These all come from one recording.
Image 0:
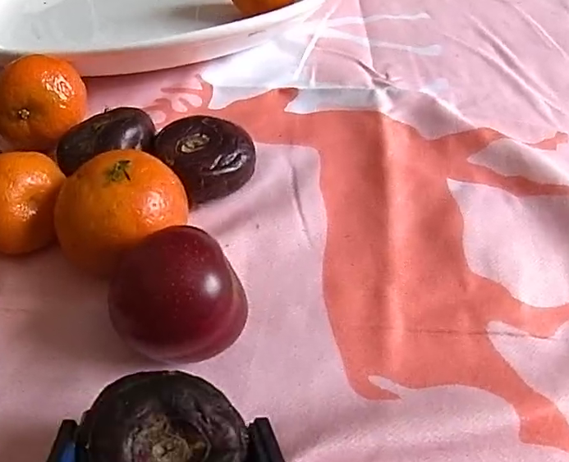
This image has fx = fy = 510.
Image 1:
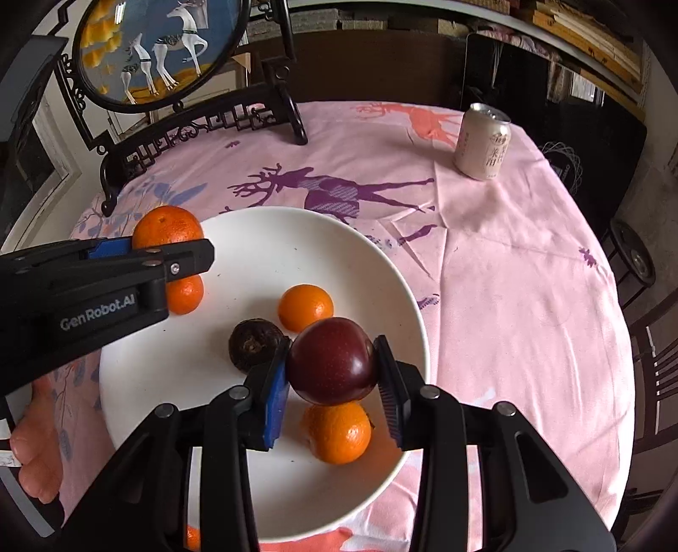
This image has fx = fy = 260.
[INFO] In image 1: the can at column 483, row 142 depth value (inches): 9.4
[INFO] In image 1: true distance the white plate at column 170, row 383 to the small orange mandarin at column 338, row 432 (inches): 5.6
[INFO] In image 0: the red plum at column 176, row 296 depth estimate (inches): 5.0
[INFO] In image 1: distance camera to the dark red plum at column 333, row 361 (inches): 3.6
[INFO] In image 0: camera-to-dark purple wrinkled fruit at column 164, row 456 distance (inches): 3.7
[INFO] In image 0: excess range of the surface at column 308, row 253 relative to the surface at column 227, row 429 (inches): 3.0
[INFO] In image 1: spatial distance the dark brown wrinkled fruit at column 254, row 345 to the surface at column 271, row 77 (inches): 15.3
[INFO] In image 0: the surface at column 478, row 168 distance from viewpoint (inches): 8.3
